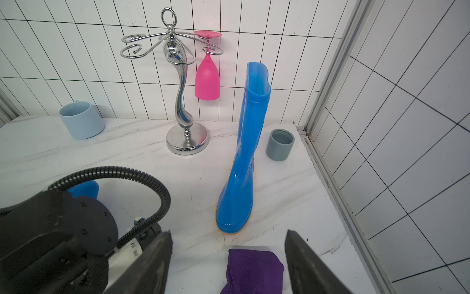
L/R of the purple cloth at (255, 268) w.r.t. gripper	right
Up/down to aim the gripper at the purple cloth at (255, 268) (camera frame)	down
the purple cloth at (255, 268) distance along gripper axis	4.5 inches
